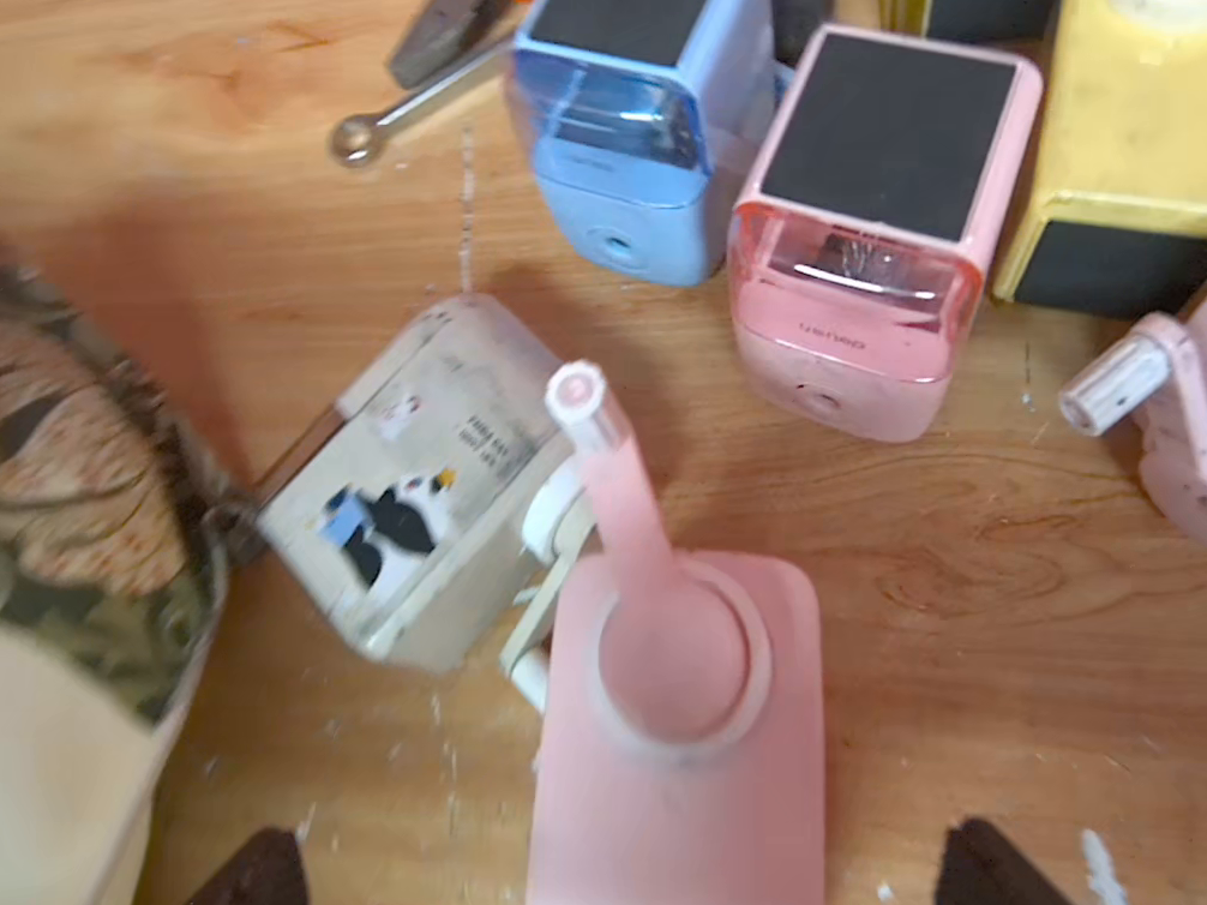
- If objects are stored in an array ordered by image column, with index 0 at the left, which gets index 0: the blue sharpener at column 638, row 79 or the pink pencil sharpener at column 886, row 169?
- The blue sharpener.
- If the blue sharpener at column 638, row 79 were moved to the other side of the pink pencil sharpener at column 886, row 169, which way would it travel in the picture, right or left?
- Right.
